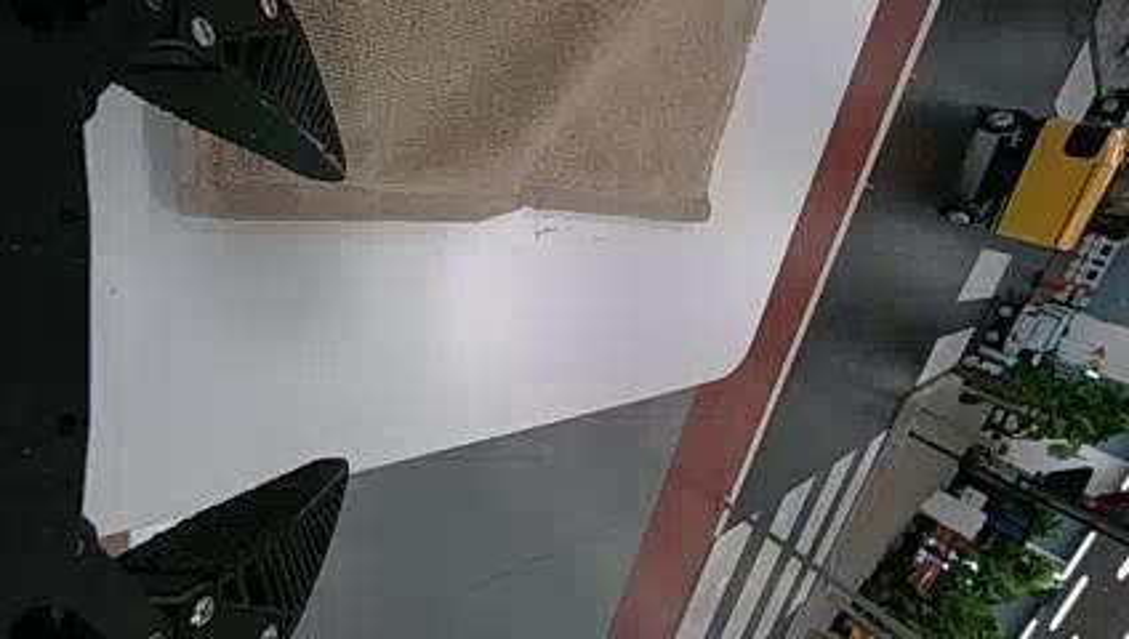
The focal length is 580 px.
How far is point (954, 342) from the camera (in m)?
6.56
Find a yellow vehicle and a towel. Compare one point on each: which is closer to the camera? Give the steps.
Yellow vehicle: at (1039, 166), depth ≈ 352.1 cm
Towel: at (520, 102), depth ≈ 26.9 cm
Compare the depths: 26.9 < 352.1
Closer to the camera: towel
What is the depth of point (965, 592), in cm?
942.6
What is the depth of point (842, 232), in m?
2.86
